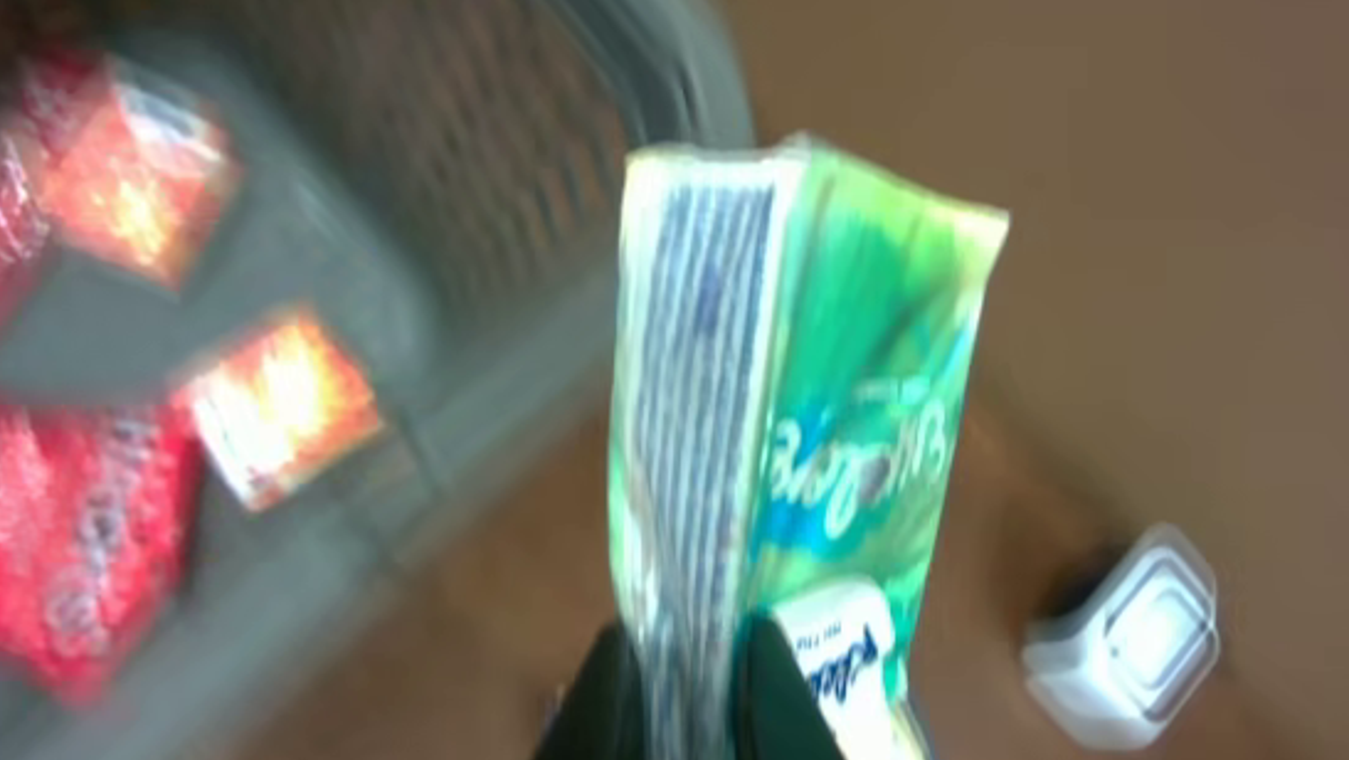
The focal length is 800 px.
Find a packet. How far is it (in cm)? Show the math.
Location: (279, 403)
Endpoints: (239, 346), (323, 468)
Apparent size = √((323 - 239)² + (468 - 346)²) = 148 px
Actual size ≈ 6.7 cm
Distance from the camera = focal length × actual size / apparent size = 800 × 6.7 / 148 = 36.2 cm
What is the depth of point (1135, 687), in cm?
57.3
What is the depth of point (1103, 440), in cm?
63.6
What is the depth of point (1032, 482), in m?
0.66
